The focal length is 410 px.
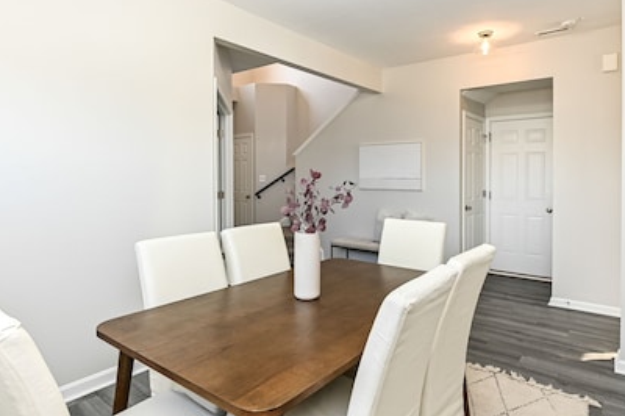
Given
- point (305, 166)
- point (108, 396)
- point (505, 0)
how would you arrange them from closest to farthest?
point (108, 396) → point (505, 0) → point (305, 166)

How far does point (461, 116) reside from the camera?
4.56 metres

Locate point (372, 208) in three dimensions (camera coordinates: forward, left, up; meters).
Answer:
(5.38, -0.78, 0.02)

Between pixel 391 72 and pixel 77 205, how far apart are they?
12.9 ft

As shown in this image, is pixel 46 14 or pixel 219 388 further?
pixel 46 14

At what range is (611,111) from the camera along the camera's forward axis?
3.73m

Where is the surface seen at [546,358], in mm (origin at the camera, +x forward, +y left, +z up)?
(2924, -1593, -1011)

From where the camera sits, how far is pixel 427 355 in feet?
4.47

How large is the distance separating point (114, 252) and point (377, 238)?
343cm

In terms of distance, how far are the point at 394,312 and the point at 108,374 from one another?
2169mm

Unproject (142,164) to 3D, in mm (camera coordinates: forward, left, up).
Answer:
(2620, 1085, 286)

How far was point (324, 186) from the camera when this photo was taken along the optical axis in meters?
5.79

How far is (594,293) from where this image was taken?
3916 millimetres

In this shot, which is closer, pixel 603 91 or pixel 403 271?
pixel 403 271

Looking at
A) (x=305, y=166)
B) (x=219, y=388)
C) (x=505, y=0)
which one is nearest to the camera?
(x=219, y=388)

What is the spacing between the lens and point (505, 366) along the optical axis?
2.79m

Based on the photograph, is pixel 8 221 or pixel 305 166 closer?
pixel 8 221

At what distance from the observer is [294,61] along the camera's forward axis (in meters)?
3.73

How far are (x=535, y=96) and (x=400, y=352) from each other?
4628mm

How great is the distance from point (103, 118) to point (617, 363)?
3533 millimetres

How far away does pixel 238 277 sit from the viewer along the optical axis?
2.33 metres

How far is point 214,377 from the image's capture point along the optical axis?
3.97ft

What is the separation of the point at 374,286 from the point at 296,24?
8.14ft
